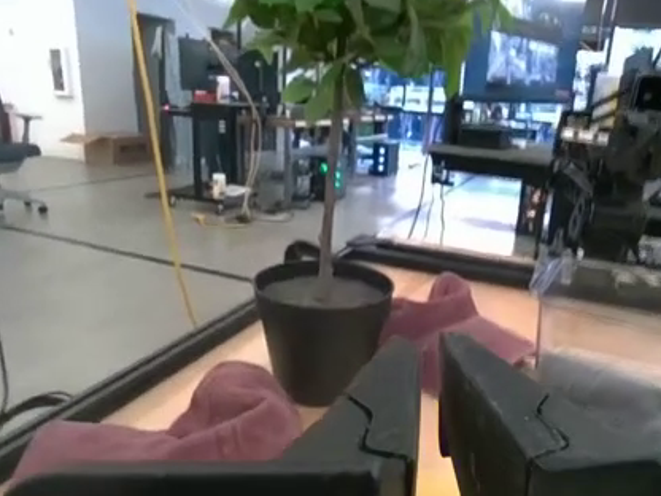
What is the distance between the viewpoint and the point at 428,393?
1.509ft

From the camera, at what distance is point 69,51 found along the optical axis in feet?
19.221

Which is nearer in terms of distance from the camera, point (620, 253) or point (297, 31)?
point (297, 31)

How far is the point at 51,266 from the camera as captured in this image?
3.342 m

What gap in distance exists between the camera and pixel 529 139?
59.96 inches

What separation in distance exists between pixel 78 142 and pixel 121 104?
65.2 centimetres

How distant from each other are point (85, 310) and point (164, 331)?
1.630 feet

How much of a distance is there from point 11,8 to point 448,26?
6758 mm

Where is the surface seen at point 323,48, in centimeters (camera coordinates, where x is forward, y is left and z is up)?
(40.0, 0.5, 15.3)

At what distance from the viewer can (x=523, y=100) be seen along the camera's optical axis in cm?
145.7

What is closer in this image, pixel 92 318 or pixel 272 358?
pixel 272 358

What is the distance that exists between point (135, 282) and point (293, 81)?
295.2 centimetres

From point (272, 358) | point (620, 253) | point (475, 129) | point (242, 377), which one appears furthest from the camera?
point (475, 129)

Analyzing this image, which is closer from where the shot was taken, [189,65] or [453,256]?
[453,256]

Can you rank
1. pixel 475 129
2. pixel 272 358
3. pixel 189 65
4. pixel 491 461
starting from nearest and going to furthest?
pixel 491 461 < pixel 272 358 < pixel 475 129 < pixel 189 65

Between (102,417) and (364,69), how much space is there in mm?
341

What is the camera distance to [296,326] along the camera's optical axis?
0.407 m

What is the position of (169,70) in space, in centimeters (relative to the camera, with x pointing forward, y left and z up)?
(511.1, 153.5, 170.3)

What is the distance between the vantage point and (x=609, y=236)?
2.195ft

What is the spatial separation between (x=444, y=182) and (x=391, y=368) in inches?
55.46

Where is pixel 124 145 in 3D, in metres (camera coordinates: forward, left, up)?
(6.194, 2.364, 1.186)

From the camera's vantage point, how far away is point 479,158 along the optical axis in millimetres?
1333

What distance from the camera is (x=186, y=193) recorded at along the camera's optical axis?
5.189 m
